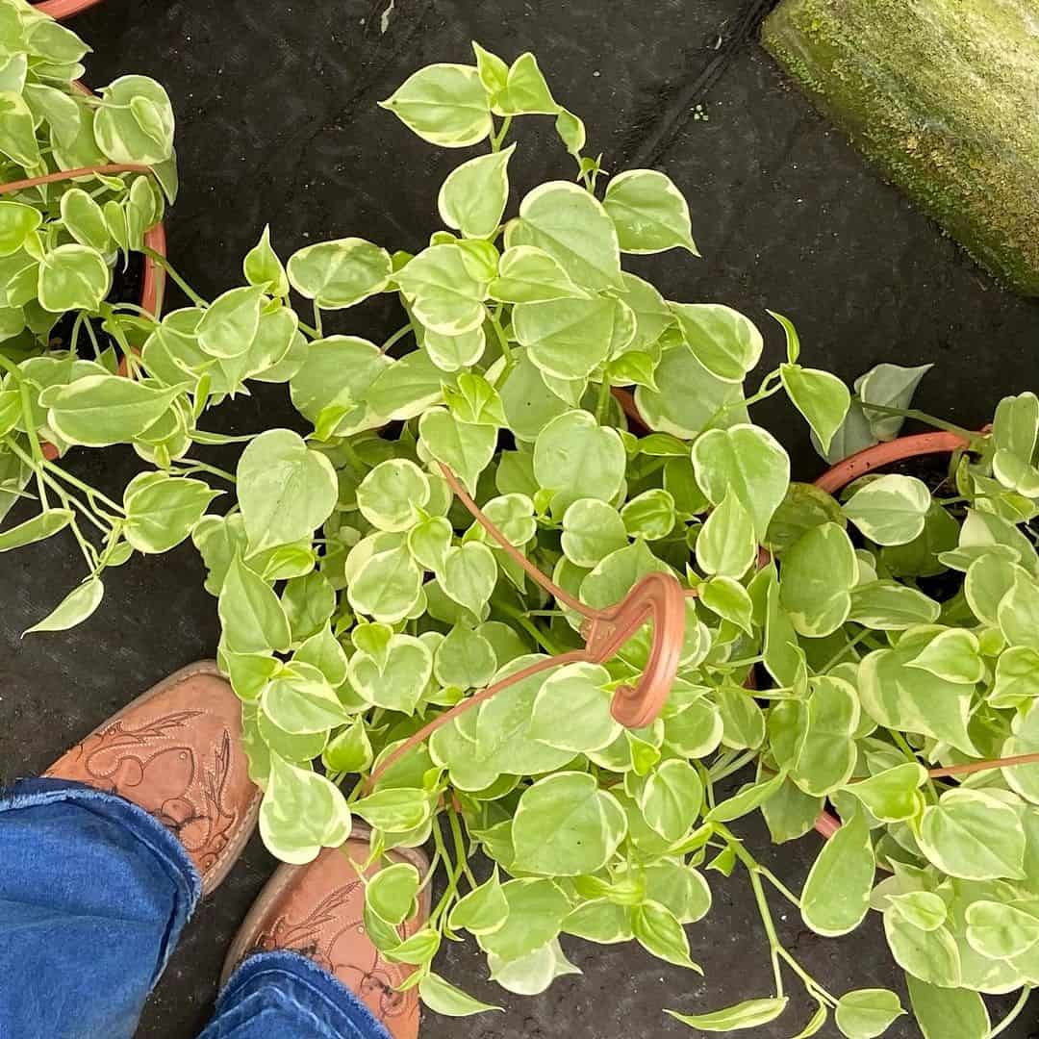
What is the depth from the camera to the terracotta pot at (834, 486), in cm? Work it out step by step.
Opposite edges: (952, 431), (816, 829)
Real size across the line of sight ≈ 37.9 cm
Size in pixels = √((952 - 816)² + (829 - 431)²) = 421 px
Focal length ≈ 1060 px
Depth = focal length × real size / size in pixels = 1060 × 37.9 / 421 = 95.4 cm
